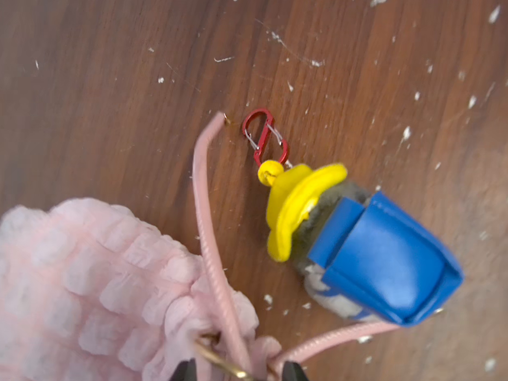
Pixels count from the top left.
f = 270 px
Before approaching the red clasp @ 264,136, how far must I move horizontally and vertically to be lined up? No need to be exact.
Right by 2 centimeters / up by 4 centimeters.
Based on this wrist cam shot, is the pale-pink quilted bag @ 67,297 left of where the TCP is now?
Yep.
Going 20 centimeters along the direction the fingers point: short of the red clasp @ 264,136 still?
Nope.
